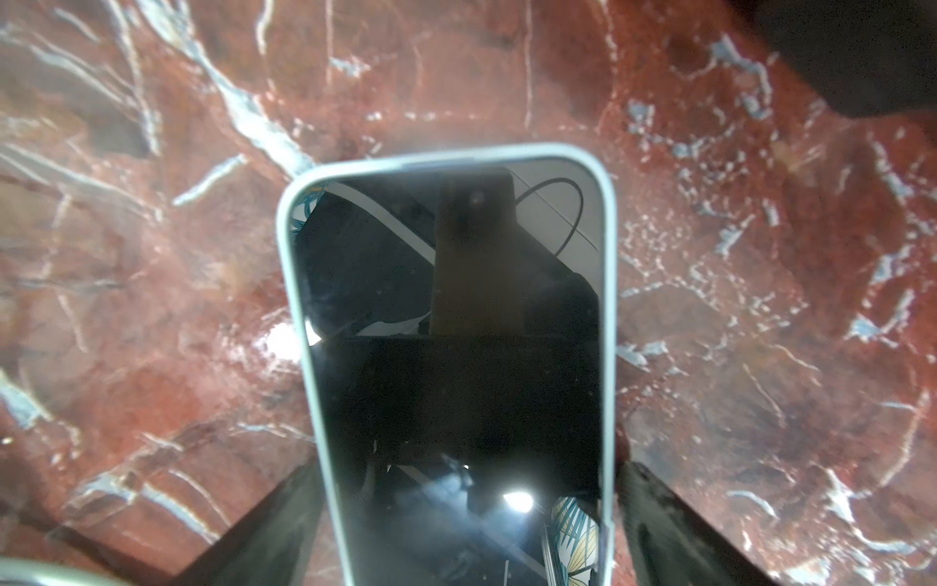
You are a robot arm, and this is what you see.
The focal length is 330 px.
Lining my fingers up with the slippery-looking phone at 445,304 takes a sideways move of 0.6 centimeters left.
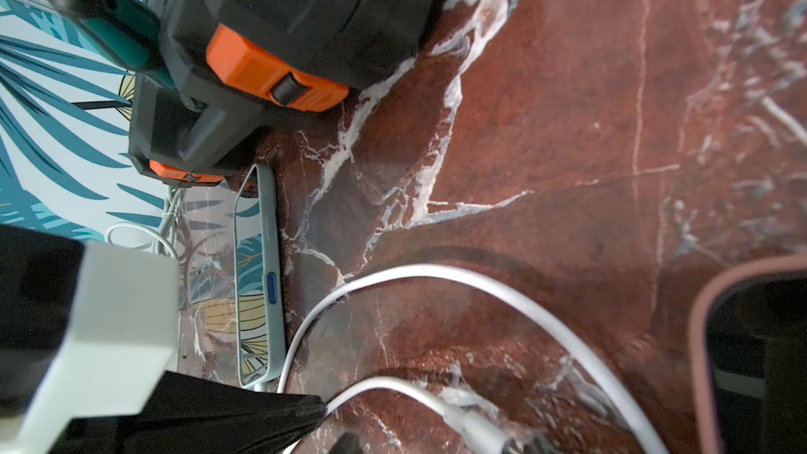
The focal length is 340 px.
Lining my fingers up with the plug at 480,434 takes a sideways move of 1.2 centimeters right.
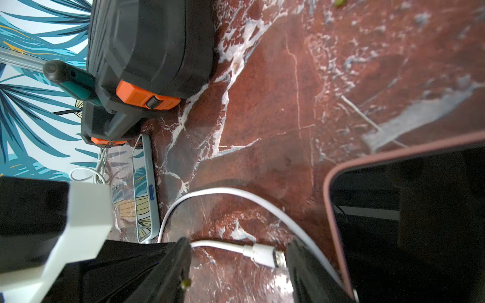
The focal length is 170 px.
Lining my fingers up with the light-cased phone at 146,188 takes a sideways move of 13.8 centimeters left.
